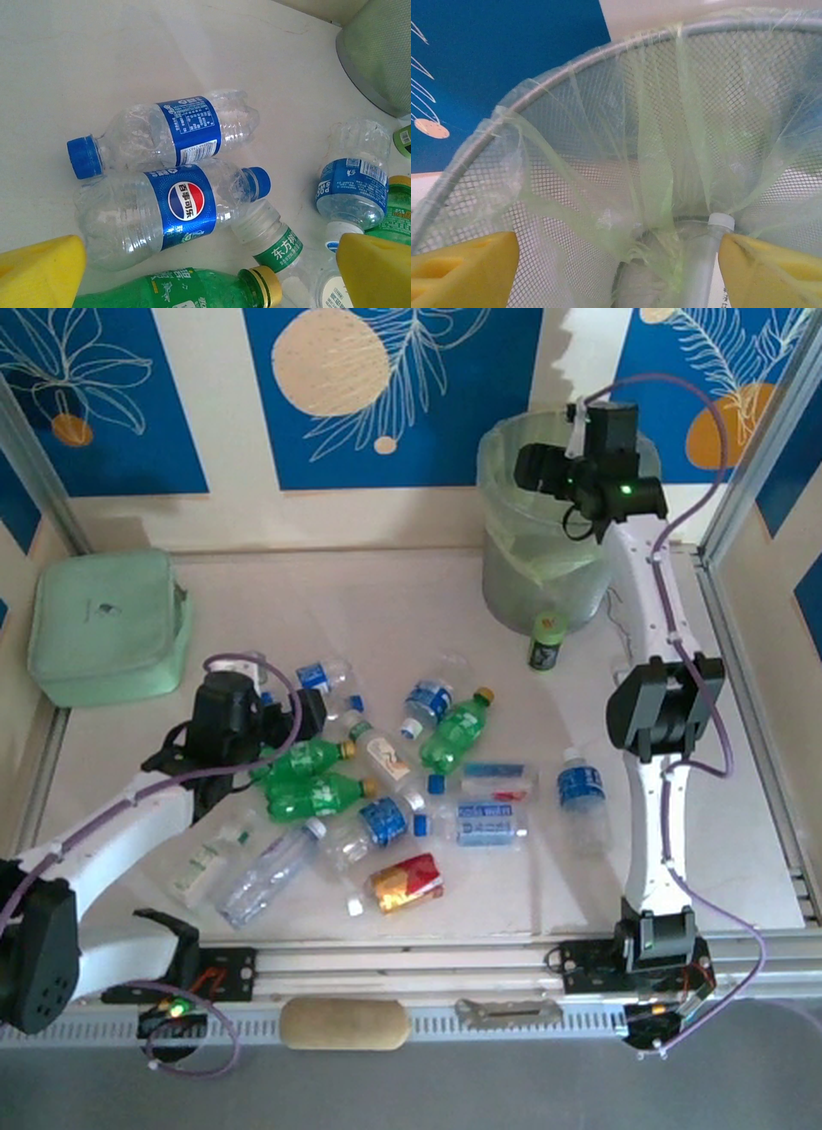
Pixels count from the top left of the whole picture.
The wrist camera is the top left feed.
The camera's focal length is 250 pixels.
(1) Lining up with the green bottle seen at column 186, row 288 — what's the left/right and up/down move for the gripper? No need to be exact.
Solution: left by 1 in; down by 3 in
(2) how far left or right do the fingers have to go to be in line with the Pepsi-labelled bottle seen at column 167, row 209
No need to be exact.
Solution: left by 1 in
